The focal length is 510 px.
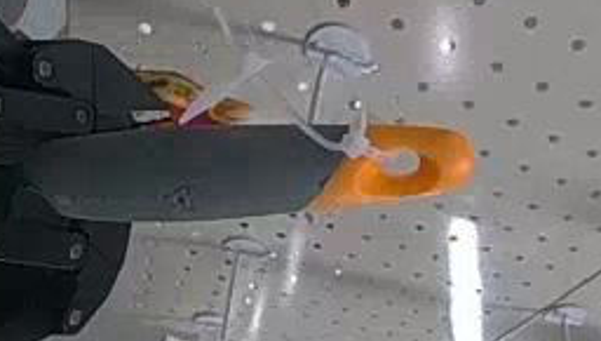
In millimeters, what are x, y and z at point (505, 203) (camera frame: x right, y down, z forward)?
(139, 23, 331)

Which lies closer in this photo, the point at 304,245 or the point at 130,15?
the point at 130,15

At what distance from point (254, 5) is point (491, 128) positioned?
0.486 feet

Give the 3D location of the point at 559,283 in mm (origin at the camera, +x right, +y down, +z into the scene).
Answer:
(212, 93, 395)

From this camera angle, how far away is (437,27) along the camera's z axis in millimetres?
242

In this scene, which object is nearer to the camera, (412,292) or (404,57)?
(404,57)

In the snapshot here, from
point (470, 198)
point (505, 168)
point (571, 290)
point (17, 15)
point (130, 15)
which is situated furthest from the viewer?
point (17, 15)

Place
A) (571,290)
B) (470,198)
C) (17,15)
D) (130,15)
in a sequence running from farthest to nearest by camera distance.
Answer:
1. (17,15)
2. (571,290)
3. (470,198)
4. (130,15)

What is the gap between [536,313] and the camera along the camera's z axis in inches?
17.21

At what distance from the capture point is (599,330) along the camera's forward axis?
0.44 metres

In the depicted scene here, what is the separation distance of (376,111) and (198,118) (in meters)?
0.12

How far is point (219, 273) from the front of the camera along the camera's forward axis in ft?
1.49

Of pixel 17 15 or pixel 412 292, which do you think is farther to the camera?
pixel 17 15

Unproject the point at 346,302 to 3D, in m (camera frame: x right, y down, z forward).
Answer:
(0.043, 0.118, 0.461)

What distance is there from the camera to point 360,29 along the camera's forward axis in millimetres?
251

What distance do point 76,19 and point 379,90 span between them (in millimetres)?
161

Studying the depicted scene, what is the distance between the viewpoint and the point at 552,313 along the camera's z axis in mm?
431

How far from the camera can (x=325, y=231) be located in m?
0.39

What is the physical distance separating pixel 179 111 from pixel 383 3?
111 millimetres

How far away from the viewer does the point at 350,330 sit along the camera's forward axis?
0.50m

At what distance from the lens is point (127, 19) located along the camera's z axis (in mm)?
271

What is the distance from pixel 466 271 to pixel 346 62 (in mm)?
222

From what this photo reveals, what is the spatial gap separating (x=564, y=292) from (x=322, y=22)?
314mm
